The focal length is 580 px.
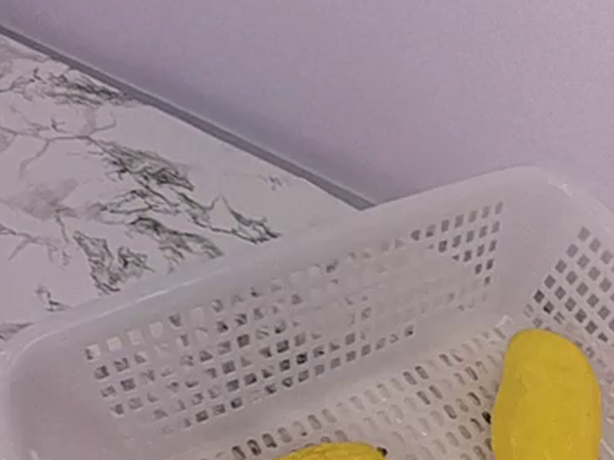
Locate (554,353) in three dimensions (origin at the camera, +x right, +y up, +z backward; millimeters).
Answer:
(138, -69, -297)

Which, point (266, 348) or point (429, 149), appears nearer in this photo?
point (266, 348)

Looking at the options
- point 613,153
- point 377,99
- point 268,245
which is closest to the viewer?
point 268,245

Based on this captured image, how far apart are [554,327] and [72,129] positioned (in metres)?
0.443

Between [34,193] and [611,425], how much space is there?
0.467 metres

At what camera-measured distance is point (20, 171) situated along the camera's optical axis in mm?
464

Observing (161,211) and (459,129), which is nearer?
(459,129)

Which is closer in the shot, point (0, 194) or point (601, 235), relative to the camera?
point (601, 235)

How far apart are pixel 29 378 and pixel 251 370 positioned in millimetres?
119

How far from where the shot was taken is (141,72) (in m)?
0.568

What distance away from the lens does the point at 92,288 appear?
1.249 feet

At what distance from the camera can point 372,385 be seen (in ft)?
1.116

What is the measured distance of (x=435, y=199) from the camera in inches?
12.26

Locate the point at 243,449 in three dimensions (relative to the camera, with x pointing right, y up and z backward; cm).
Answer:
(-3.5, -12.2, -30.4)

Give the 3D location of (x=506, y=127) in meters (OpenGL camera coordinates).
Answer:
(0.135, 0.070, -0.373)

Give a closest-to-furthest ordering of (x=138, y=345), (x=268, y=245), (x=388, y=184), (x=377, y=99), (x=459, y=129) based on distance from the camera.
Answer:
(x=138, y=345), (x=268, y=245), (x=459, y=129), (x=377, y=99), (x=388, y=184)

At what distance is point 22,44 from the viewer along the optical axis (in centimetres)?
63.5

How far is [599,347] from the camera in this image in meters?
0.322

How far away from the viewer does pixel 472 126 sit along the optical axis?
0.388m

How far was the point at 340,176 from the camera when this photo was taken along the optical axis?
1.592ft

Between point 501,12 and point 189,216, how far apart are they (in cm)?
26.9

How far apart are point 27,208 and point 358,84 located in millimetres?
282

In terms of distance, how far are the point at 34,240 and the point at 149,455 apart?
0.675 feet
